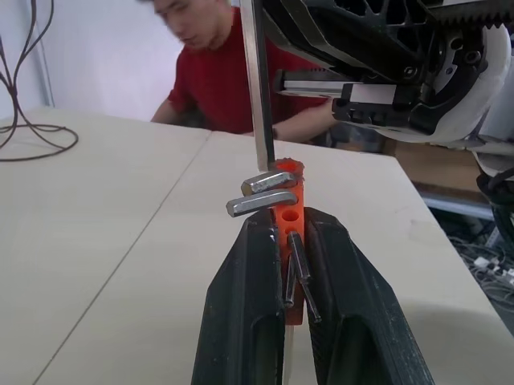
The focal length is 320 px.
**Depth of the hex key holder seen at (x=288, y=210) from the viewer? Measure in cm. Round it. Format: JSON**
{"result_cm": 9}

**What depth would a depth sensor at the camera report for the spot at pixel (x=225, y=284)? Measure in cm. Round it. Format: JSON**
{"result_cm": 7}

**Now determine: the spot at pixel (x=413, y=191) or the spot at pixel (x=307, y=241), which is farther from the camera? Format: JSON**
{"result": "spot at pixel (x=413, y=191)"}

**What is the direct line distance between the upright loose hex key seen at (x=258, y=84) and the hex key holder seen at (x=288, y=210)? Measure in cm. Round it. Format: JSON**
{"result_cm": 4}

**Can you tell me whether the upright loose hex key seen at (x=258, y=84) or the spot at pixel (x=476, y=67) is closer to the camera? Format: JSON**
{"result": "upright loose hex key seen at (x=258, y=84)"}

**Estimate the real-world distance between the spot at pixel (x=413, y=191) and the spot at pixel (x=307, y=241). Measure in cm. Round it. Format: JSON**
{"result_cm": 51}

